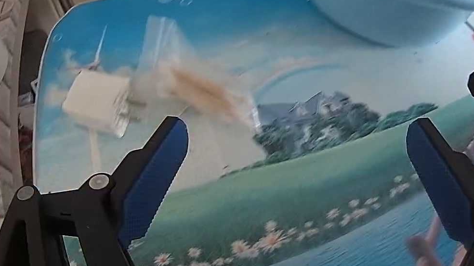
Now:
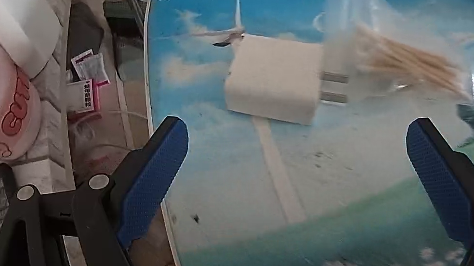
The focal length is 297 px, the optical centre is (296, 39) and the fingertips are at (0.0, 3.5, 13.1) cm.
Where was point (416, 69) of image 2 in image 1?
[192, 97]
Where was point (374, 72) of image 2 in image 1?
[168, 99]
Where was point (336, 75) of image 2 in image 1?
[139, 100]
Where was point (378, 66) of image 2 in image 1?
[169, 94]
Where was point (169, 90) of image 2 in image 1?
[48, 109]
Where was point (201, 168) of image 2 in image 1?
[55, 161]
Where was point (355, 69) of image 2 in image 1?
[155, 96]
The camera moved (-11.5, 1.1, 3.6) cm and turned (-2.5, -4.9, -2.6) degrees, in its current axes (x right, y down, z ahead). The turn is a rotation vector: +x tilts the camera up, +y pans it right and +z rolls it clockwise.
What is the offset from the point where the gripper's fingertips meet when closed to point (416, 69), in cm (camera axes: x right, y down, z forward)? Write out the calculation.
Match in image 1: (192, 97)
Lens distortion: small
Without the rotation = (192, 97) rotated by (2.5, 4.9, 2.6) degrees = (218, 78)
Disparity in x = 218 - 416 = -198 px
Pixels from centre = 218 - 296 = -78 px
Depth = (focal length * move right - pixels from centre * move ahead) / disparity = (297 * (-11.5) - (-78) * 3.6) / (-198) = (-3415.5 - (-280.8)) / (-198) = -3134.7 / (-198) = 15.8 cm
Right of the camera: about 6.9 cm
Down from the camera: about 1.7 cm
Offset = (right, down, depth) - fingertips = (6.9, 1.7, 15.8) - (0.0, 3.5, 13.1) = (6.9, -1.8, 2.7) cm
Between the fingers? no
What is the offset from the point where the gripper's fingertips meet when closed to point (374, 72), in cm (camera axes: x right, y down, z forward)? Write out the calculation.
Match in image 1: (168, 99)
Lens distortion: too large to triangulate
Estimated depth: about 15.6 cm
Right of the camera = (x - centre x) * depth / focal length = (374 - 296) * 15.6 / 297 = 4.1 cm
Down from the camera = (y - centre y) * depth / focal length = (72 - 39) * 15.6 / 297 = 1.7 cm
Offset = (right, down, depth) - fingertips = (4.1, 1.7, 15.6) - (0.0, 3.5, 13.1) = (4.1, -1.8, 2.5) cm
Between the fingers? no
